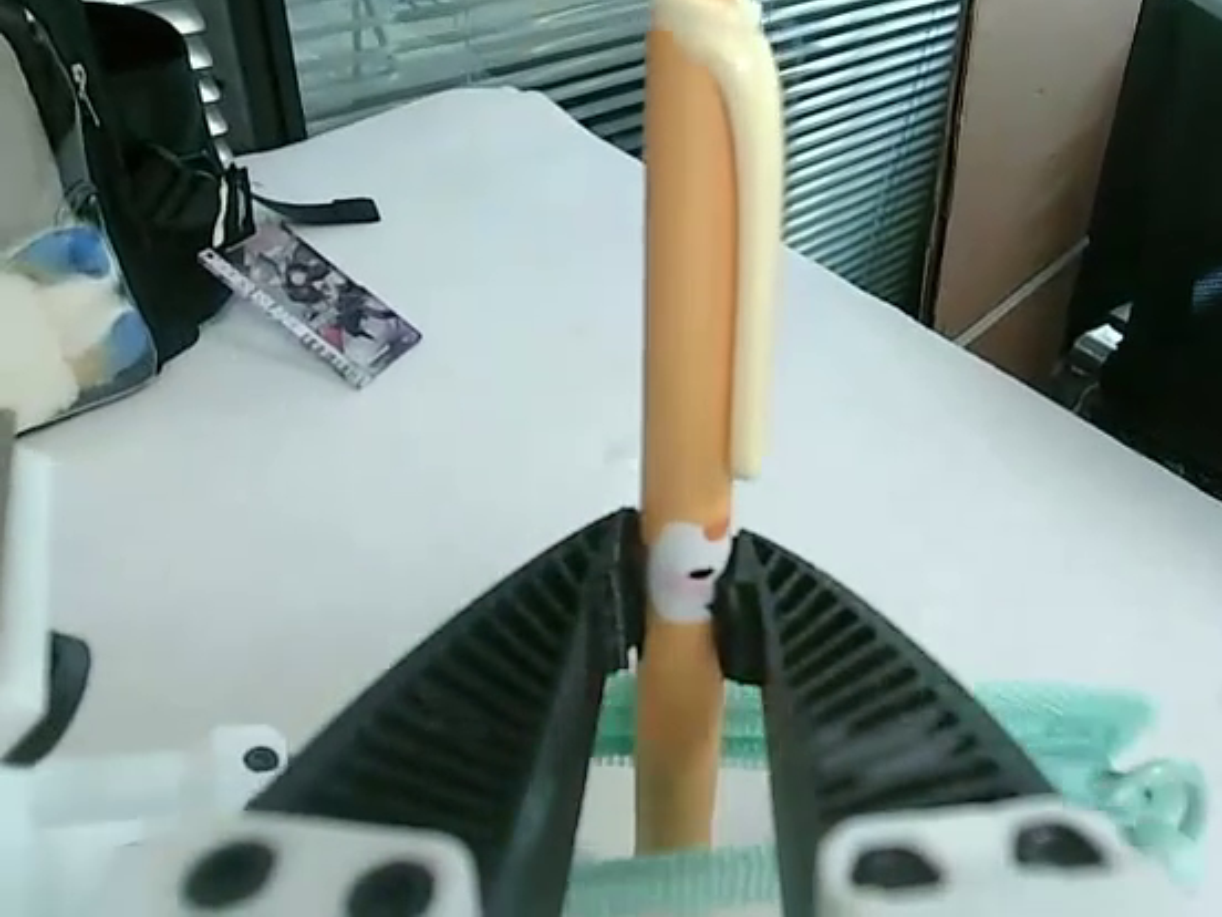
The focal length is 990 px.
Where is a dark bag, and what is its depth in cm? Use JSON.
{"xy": [111, 187], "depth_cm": 42.3}
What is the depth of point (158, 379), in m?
0.481
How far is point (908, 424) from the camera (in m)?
0.507
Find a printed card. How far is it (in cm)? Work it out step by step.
Pixel: (311, 308)
Opposite edges: (244, 244), (390, 363)
Size in the image = sqrt((390 - 244)**2 + (363 - 244)**2) = 188 px
Real size ~ 9.4 cm
Distance = focal length * real size / size in the image = 990 * 9.4 / 188 = 49.5 cm
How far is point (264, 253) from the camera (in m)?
0.507
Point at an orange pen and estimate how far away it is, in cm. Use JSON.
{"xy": [687, 253], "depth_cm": 11.4}
